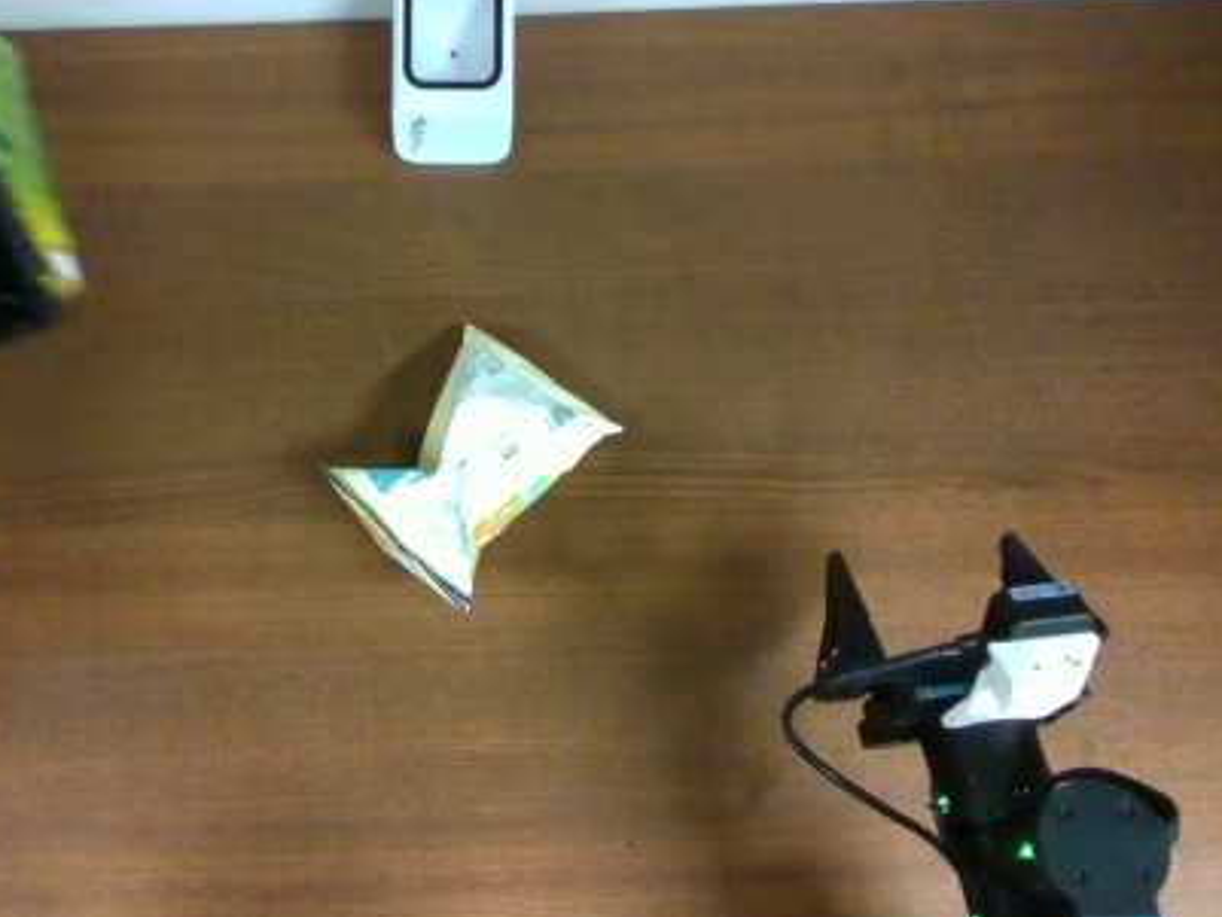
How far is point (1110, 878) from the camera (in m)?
0.591
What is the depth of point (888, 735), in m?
0.730
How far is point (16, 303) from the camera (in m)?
0.579
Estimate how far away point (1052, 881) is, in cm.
60.2
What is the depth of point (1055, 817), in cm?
60.3
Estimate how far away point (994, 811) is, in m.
0.677
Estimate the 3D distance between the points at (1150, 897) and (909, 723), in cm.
14.8
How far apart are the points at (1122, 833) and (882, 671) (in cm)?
13.5
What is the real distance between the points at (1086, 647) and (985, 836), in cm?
12.2
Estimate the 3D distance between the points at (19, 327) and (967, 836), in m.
0.507
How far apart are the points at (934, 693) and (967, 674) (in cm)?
2.1
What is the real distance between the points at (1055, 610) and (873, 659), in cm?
10.8
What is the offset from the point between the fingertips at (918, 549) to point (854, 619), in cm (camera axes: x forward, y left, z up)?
-4.9, 5.0, -3.2
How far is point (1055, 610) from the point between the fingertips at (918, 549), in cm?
7.7
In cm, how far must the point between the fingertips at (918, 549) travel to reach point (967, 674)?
9.1
